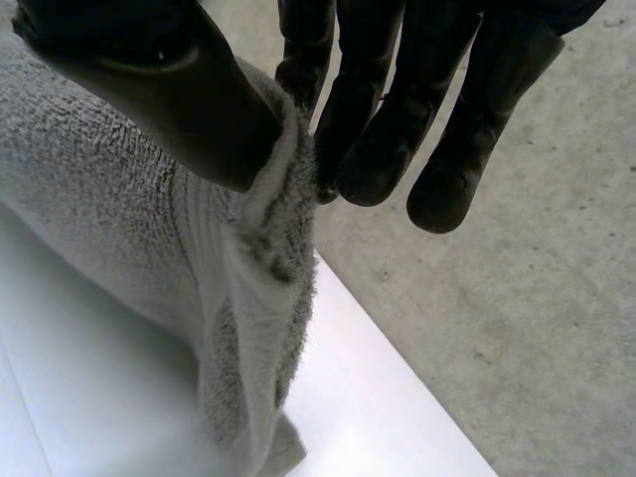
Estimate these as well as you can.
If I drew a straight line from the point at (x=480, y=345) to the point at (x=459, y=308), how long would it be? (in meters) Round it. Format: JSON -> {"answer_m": 0.06}
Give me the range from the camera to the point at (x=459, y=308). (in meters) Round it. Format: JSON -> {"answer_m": 0.64}
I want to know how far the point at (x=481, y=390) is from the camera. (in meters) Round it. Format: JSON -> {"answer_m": 0.62}
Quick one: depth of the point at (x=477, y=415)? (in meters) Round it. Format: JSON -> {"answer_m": 0.63}
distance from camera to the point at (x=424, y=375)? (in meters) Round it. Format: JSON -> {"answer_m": 0.67}
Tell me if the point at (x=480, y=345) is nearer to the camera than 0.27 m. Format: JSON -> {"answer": false}
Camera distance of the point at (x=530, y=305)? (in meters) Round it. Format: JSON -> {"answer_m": 0.59}
